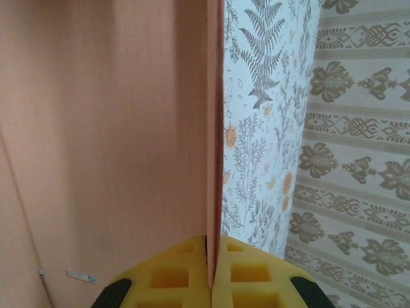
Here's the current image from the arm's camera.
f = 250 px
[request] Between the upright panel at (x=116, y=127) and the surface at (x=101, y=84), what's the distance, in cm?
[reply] approx 2.3 cm
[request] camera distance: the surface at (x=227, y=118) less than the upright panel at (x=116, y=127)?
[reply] No.
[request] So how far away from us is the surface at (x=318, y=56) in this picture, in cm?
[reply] Close to 43.6 cm.
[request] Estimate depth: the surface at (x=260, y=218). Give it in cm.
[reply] It's roughly 37.1 cm from the lens.
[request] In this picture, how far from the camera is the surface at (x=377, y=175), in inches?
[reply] Looks like 16.1 in.
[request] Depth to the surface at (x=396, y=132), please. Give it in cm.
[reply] I'd say 38.5 cm.
